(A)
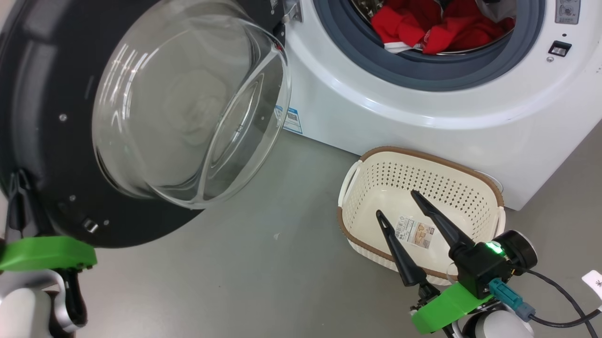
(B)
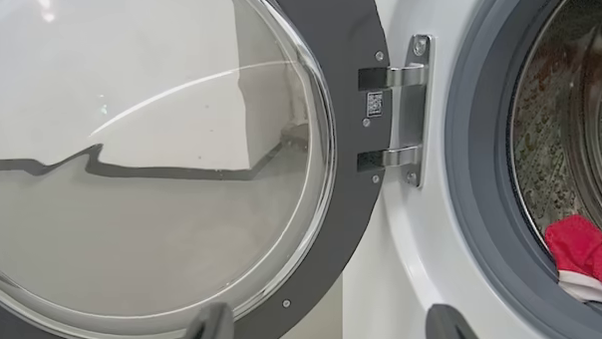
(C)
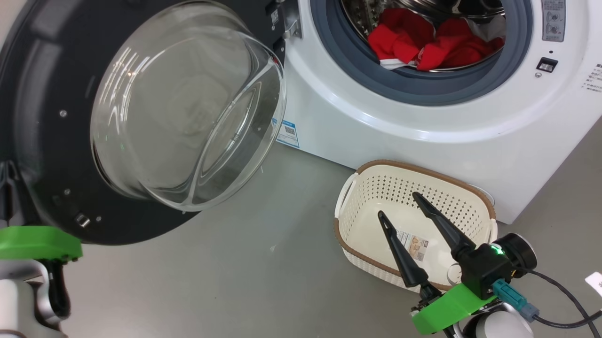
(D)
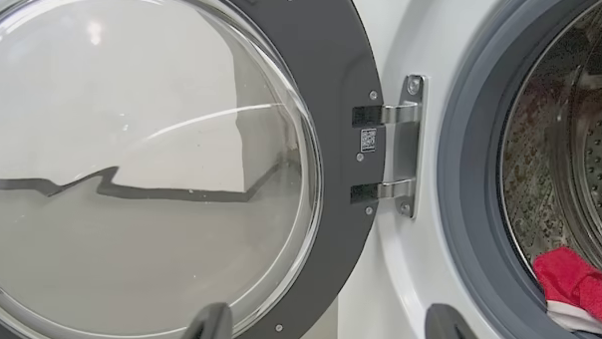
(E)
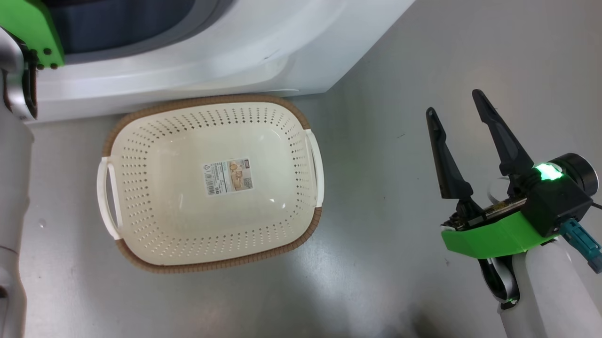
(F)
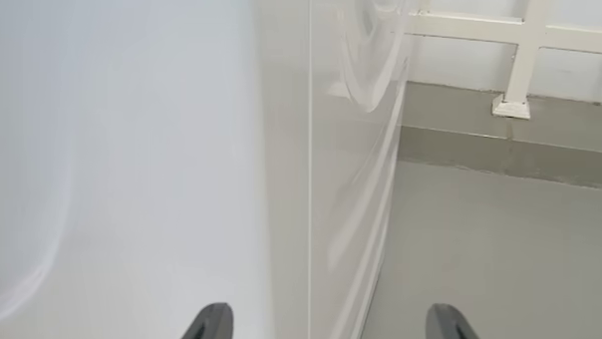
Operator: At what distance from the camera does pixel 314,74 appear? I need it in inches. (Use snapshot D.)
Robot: 16.5 inches
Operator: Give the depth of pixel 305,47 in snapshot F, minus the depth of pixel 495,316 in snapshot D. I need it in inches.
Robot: -9.8 inches
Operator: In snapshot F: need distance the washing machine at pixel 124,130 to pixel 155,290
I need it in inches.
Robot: 2.9 inches
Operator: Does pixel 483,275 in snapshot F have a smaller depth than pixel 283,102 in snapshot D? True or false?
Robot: false
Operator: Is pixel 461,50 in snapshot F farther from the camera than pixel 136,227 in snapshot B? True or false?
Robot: true
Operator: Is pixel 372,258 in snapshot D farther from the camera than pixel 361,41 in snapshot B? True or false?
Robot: true
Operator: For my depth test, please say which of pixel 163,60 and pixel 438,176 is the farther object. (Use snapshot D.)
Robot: pixel 438,176
